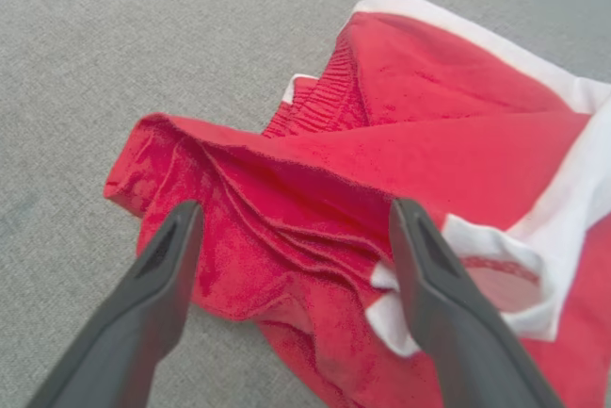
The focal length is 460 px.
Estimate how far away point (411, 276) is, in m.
0.09
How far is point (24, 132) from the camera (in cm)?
23.5
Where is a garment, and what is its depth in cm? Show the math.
Position in the image: (438, 119)
Edges: (318, 395), (464, 20)
Size in pixels = sqrt((464 - 318)**2 + (395 - 20)**2) = 402 px
Physical size ~ 14.9 cm
Depth = focal length * physical size / size in pixels = 460 * 14.9 / 402 = 17.0 cm
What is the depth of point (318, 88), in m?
0.19
